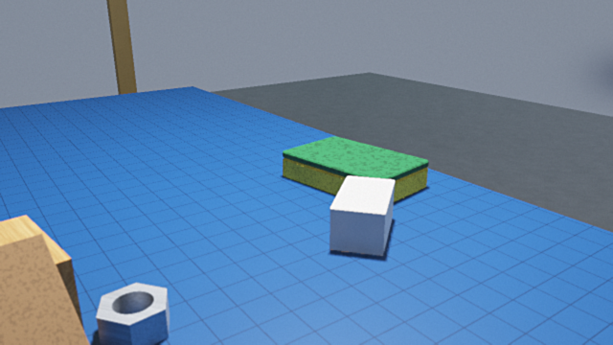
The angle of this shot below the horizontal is 20°.
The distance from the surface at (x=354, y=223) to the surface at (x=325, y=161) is 11.6 cm.
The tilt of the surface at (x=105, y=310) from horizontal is 0°.
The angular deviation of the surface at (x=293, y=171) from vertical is 0°.
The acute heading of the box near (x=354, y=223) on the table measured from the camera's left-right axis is 75°.
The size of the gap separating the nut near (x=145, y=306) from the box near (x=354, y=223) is 11.4 cm.
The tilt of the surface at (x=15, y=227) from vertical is 90°.
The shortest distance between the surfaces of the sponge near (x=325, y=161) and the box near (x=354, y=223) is 1.0 cm.
